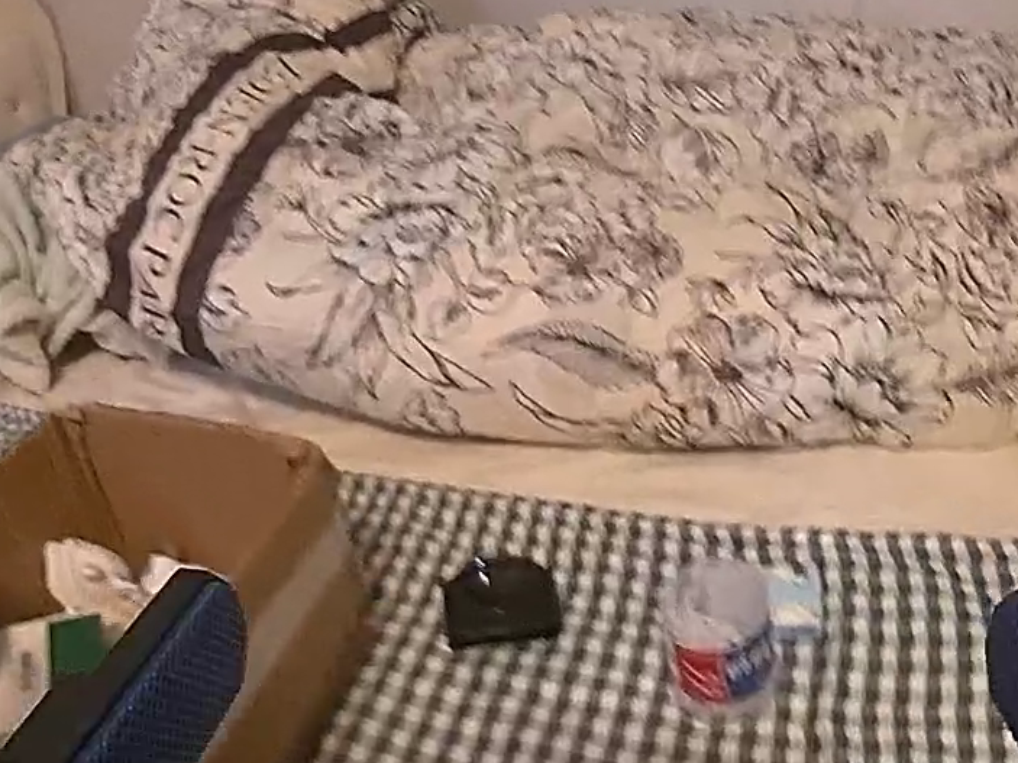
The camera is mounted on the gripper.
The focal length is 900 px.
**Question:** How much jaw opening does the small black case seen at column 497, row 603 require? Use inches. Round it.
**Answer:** 3 in

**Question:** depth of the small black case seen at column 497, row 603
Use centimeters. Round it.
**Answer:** 54 cm

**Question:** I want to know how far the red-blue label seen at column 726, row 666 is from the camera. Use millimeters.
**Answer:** 448 mm

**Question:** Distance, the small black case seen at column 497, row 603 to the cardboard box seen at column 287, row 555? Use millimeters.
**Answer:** 155 mm

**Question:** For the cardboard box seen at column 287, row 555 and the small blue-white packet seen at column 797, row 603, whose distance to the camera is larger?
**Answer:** the small blue-white packet

